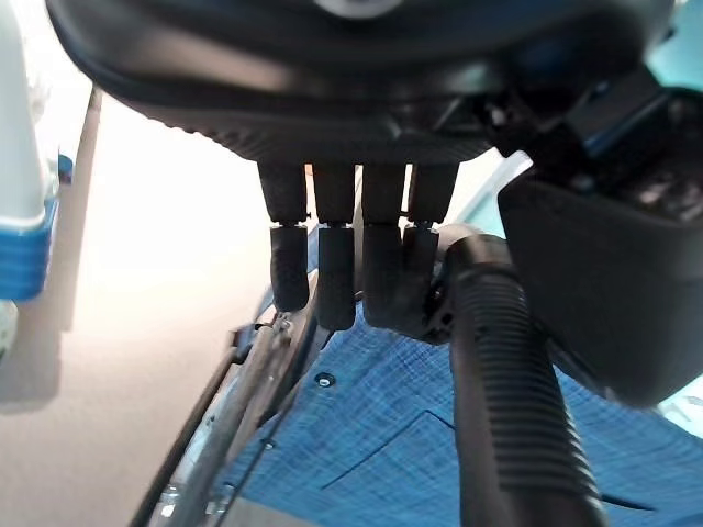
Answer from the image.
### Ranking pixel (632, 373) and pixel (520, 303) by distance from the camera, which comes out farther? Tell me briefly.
Pixel (520, 303).

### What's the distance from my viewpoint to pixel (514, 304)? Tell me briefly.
0.092 m from the camera.

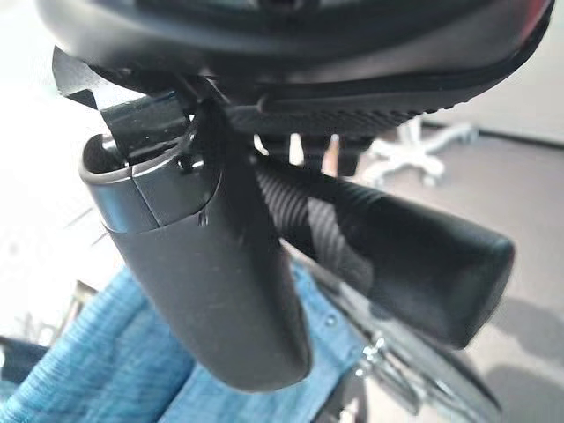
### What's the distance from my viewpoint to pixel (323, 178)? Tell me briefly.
0.097 m from the camera.

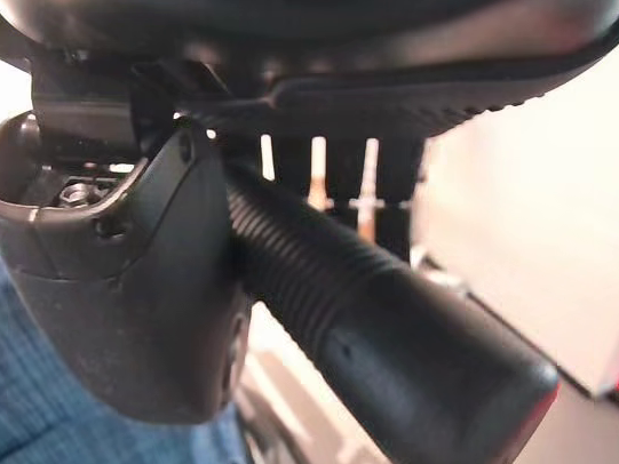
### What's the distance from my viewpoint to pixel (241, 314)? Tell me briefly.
0.089 m from the camera.

